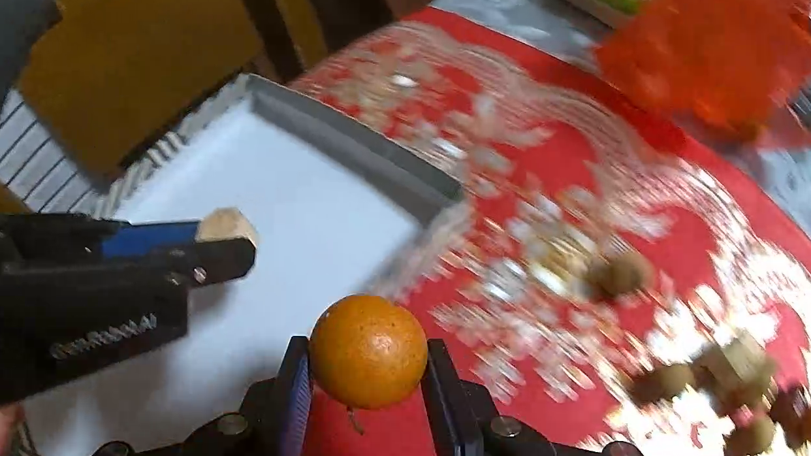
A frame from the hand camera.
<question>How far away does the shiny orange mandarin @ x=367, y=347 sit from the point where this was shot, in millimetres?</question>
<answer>102 mm</answer>
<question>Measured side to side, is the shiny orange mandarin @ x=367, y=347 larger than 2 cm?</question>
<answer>Yes</answer>
